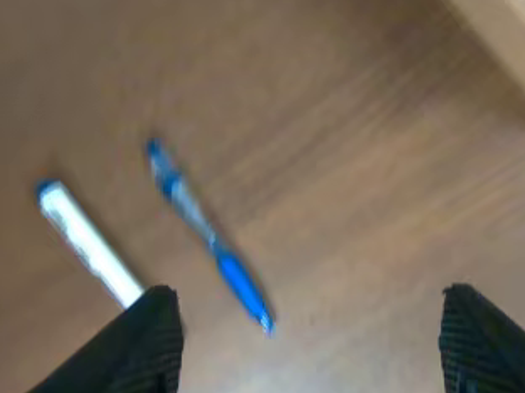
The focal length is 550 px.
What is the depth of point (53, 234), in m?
0.363
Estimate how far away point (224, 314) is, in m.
0.353
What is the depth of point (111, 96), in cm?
35.3
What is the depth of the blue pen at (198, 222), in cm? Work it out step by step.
Physical span ≈ 14.3 cm
Opposite edges: (146, 144), (271, 332)
Span in pixels = √((271 − 146)² + (332 − 144)²) = 226 px
Depth = focal length × physical span / span in pixels = 550 × 14.3 / 226 = 34.8 cm
